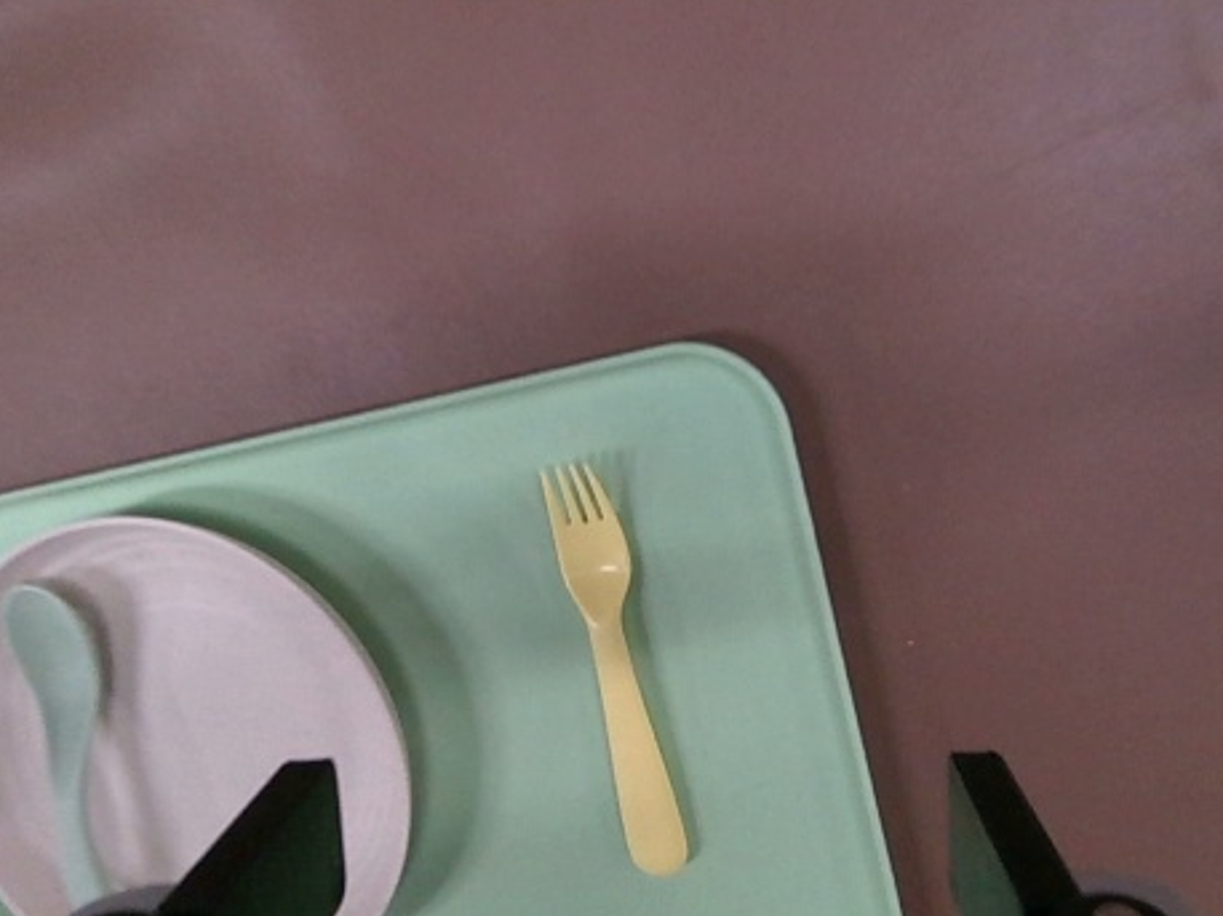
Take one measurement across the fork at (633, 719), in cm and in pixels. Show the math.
Physical size ≈ 15.4 cm
Opposite edges: (573, 466), (670, 872)
Size in the image = √((670 − 573)² + (872 − 466)²) = 417 px
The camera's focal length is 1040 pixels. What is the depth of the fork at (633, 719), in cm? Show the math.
Depth = focal length × physical size ÷ size in the image = 1040 × 15.4 ÷ 417 = 38.4 cm
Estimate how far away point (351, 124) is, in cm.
35.3
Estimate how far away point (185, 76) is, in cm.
36.0
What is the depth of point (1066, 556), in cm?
33.9
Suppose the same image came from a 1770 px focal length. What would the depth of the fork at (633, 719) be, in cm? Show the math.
Depth = focal length × physical size ÷ size in the image = 1770 × 15.4 ÷ 417 = 65.4 cm
